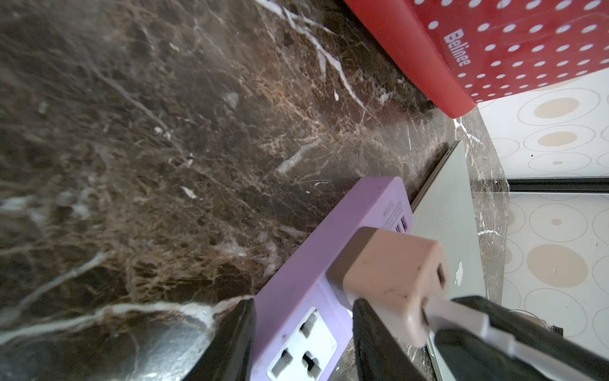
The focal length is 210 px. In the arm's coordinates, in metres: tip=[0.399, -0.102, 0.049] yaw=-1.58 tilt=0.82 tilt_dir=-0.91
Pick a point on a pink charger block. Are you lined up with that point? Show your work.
Pink charger block: at (395, 274)
Spot straight below the gripper: (279, 296)
Gap right in the image ≈ 0.032 m
Gap up in the image ≈ 0.015 m
Image right, in the arm's axes = (cos(yaw), sin(yaw)) = (cos(-1.58), sin(-1.58)) = (-0.009, -1.000)
Image up, in the arm's axes = (-sin(yaw), cos(yaw)) = (1.000, -0.009)
Move = gap right × image right + gap up × image up = 0.032 × (-0.009, -1.000) + 0.015 × (1.000, -0.009) = (0.015, -0.032) m
Goal = tip + move = (0.399, -0.102) + (0.015, -0.032) = (0.414, -0.134) m
Distance to move = √(0.015² + (-0.032)²) = 0.035 m
Lined up (within 0.02 m)? 0.035 ≥ 0.02, so no
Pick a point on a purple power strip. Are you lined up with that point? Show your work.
Purple power strip: at (297, 297)
Spot straight below the gripper: (279, 296)
Gap right in the image ≈ 0.007 m
Gap up in the image ≈ 0.000 m
Image right, in the arm's axes = (cos(yaw), sin(yaw)) = (cos(-1.58), sin(-1.58)) = (-0.009, -1.000)
Image up, in the arm's axes = (-sin(yaw), cos(yaw)) = (1.000, -0.009)
Move = gap right × image right + gap up × image up = 0.007 × (-0.009, -1.000) + 0.000 × (1.000, -0.009) = (0.000, -0.007) m
Goal = tip + move = (0.399, -0.102) + (0.000, -0.007) = (0.399, -0.109) m
Distance to move = √(0.000² + (-0.007)²) = 0.007 m
Lined up (within 0.02 m)? 0.007 < 0.02, so yes
